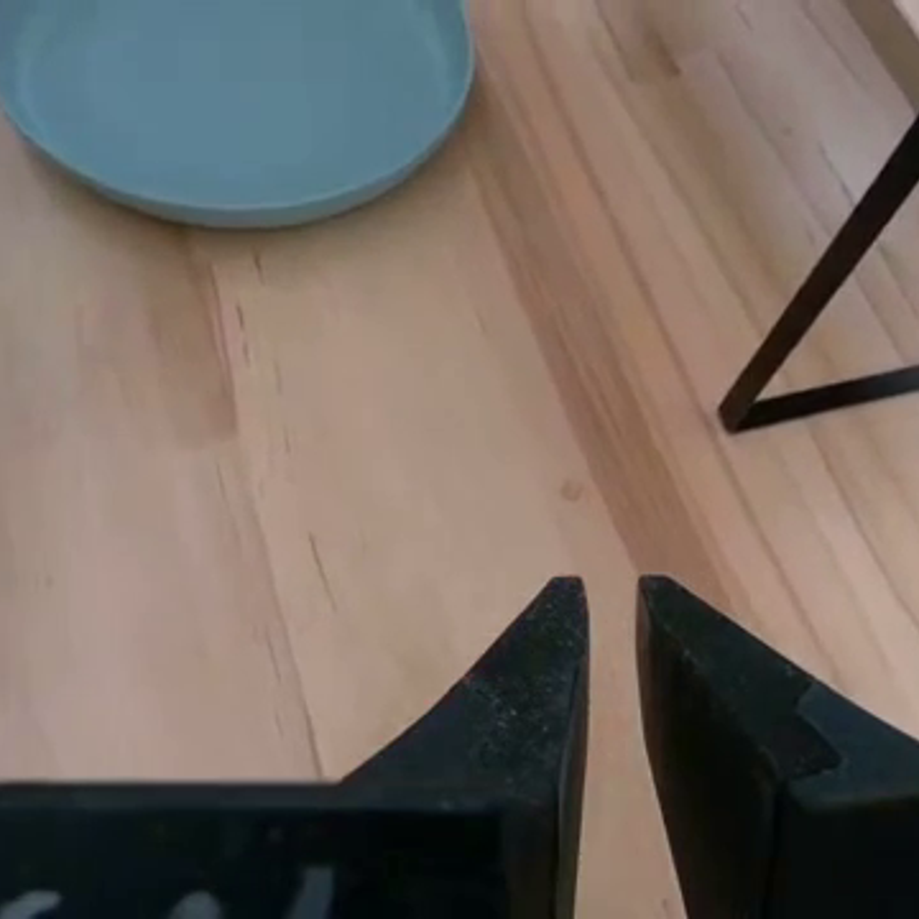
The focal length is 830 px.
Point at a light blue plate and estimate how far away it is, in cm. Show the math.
Pixel: (243, 113)
Opposite edges: (6, 113), (458, 113)
Size in the image = 458 - 6 = 452 px
Actual size ≈ 16.5 cm
Depth = focal length × actual size / size in the image = 830 × 16.5 / 452 = 30.3 cm
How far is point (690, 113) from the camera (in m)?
0.37
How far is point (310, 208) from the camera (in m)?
0.30
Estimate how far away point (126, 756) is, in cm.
22.4
